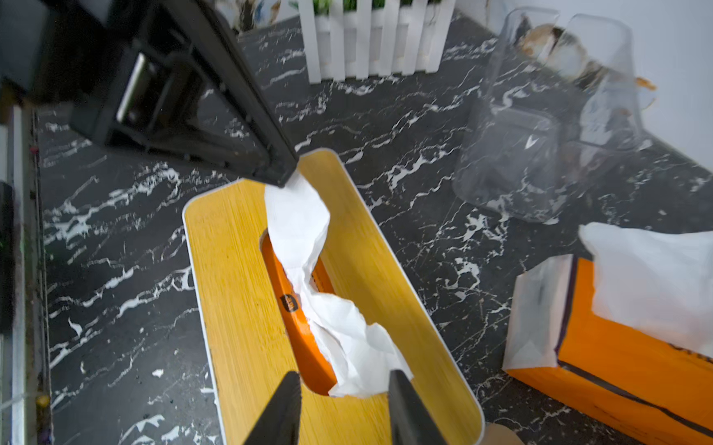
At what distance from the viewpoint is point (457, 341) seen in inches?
9.99

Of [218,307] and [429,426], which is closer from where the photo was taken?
[429,426]

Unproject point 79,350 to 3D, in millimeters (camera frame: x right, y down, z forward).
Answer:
(-262, 113, 248)

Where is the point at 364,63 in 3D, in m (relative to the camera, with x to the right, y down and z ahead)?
(0.010, -0.223, 0.418)

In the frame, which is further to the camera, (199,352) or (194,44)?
(199,352)

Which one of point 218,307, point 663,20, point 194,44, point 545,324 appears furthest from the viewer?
point 663,20

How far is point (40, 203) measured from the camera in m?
0.328

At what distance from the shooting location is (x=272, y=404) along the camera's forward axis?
75mm

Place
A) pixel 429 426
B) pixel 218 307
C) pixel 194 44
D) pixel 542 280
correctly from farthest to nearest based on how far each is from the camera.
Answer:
pixel 542 280, pixel 218 307, pixel 194 44, pixel 429 426

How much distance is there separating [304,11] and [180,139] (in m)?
0.303

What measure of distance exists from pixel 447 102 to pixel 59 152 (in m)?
0.549

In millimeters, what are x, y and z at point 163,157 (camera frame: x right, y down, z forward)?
(-99, -31, 138)

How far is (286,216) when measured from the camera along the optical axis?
17.6 centimetres

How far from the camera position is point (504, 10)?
503mm

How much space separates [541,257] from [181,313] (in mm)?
369

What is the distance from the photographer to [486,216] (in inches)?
12.51

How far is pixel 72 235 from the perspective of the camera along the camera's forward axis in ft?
1.003

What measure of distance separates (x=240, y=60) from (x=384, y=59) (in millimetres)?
340

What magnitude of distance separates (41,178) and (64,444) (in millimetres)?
314

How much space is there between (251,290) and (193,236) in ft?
0.207

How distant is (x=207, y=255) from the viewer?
192 millimetres

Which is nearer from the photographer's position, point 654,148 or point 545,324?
point 545,324

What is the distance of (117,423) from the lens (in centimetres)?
22.1
